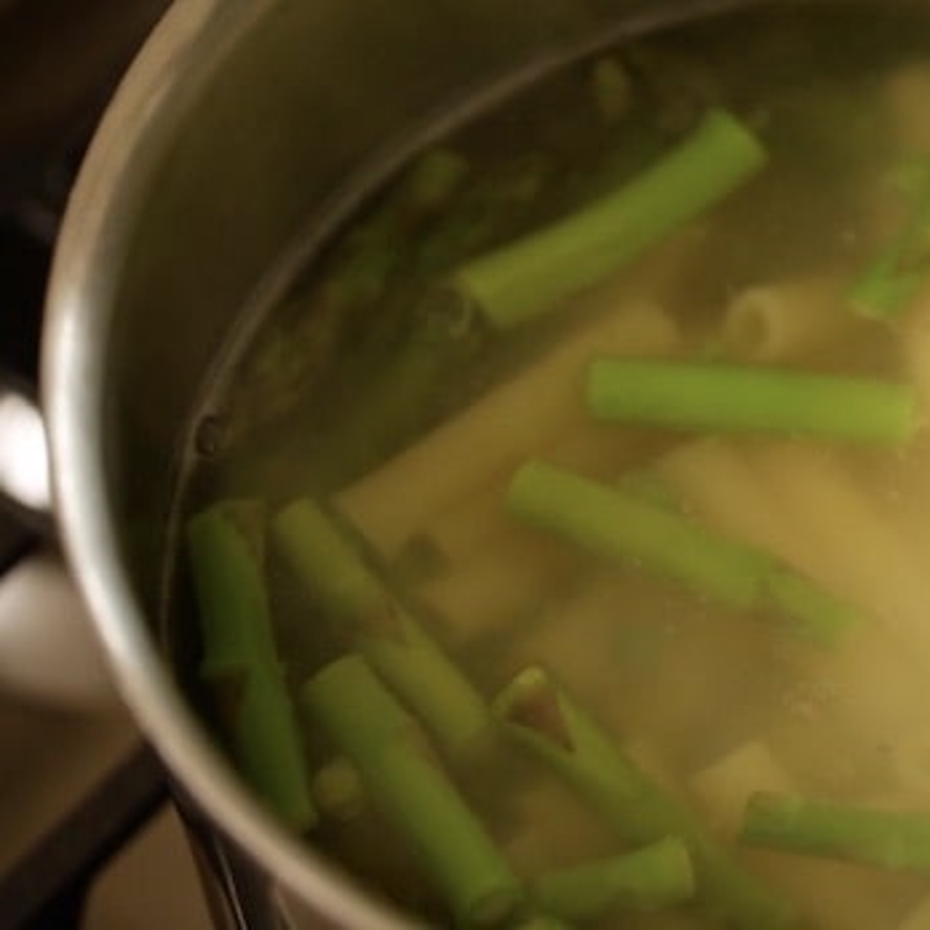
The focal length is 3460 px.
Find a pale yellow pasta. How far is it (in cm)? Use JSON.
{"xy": [495, 428], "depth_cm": 47.6}
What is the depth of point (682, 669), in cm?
45.6
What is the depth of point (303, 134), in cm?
48.9
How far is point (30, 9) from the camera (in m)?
0.504
